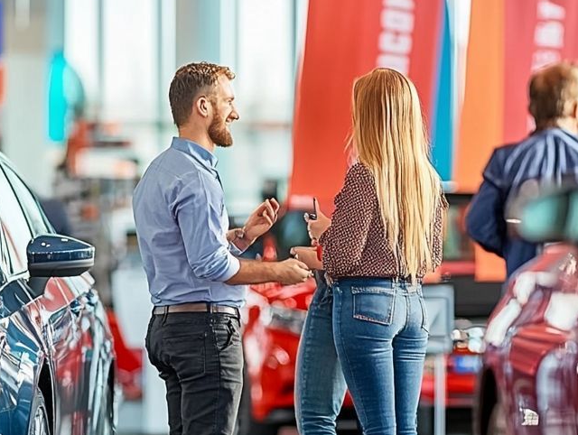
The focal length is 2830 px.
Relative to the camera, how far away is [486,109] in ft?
66.7

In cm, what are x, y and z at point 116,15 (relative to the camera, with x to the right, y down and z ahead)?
(-311, -363, 5086)

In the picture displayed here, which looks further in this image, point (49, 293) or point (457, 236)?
point (457, 236)

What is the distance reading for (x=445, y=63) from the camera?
2072cm

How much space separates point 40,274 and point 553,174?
3.00m

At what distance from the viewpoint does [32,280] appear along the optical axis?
33.8 ft

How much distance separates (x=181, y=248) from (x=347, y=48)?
10026 mm

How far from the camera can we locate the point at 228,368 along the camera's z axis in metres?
9.64

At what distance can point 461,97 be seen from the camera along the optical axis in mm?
20734

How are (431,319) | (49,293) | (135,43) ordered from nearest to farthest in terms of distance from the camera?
(49,293), (431,319), (135,43)

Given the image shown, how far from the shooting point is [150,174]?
31.9ft

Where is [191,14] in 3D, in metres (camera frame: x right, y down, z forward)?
(-1.05, -2.17, 30.23)

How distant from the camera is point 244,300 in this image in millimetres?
9812

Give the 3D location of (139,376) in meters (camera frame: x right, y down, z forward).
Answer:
(-1.17, 1.25, 22.18)

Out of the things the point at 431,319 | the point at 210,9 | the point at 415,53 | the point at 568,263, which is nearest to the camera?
the point at 568,263

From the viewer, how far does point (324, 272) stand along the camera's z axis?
10.3 meters

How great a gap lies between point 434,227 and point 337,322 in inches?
21.0

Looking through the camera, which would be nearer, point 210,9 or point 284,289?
point 284,289

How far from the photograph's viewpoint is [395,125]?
10.1 m

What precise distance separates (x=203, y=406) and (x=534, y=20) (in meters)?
11.5

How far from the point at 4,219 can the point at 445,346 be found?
635 cm

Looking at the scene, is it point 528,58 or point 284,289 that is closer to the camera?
point 284,289

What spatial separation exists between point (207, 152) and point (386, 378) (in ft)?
3.63
